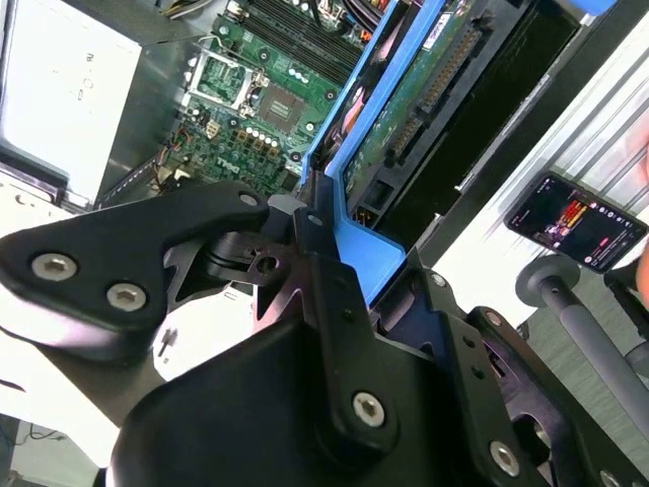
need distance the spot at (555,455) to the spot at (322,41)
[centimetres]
38 cm

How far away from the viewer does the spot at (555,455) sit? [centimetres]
9 cm

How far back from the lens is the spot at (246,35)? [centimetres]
38 cm

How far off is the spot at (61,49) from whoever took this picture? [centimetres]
26 cm

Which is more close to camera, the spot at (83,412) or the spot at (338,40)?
the spot at (83,412)

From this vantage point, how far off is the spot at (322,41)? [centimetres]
38 cm

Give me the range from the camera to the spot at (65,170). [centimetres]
30 cm

